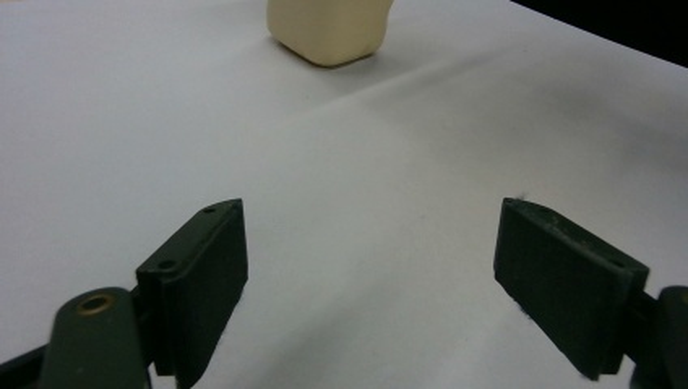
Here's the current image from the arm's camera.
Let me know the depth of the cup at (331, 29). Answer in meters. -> About 0.256 meters
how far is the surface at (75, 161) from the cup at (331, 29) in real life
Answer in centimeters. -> About 18.2 centimeters
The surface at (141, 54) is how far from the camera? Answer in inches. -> About 10.3 inches
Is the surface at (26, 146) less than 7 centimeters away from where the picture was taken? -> No
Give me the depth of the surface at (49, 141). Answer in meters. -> About 0.187 meters
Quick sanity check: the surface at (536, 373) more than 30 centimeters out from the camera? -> No
